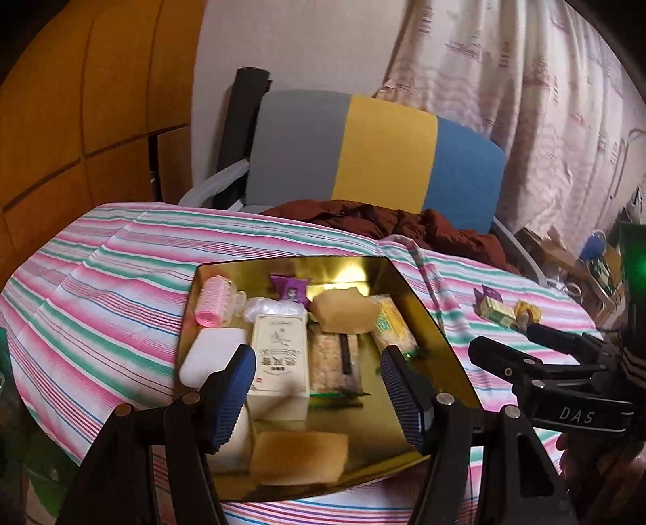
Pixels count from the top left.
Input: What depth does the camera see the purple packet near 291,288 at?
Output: Roughly 314 mm.
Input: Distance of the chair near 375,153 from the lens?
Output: Roughly 870 mm.
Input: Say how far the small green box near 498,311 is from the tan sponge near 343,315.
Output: Roughly 301 mm.
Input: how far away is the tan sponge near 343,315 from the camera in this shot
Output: Roughly 276 mm.
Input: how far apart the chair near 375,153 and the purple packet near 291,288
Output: Roughly 803 mm.
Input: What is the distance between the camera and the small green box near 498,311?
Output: Roughly 354 mm.
